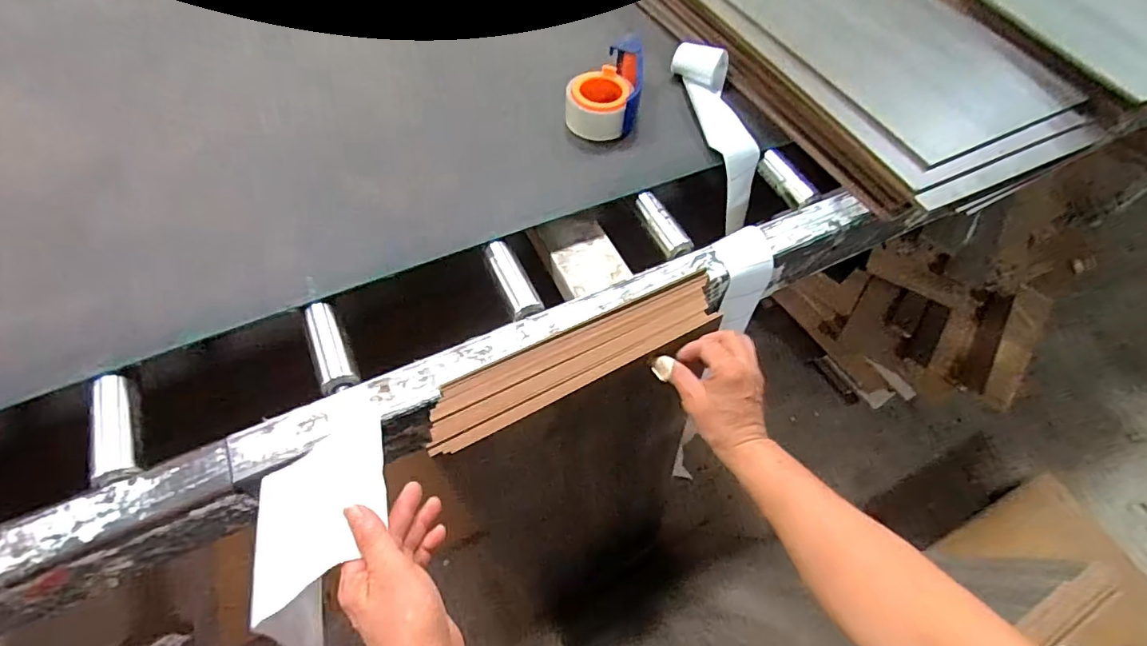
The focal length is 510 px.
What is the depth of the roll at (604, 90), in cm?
68.4
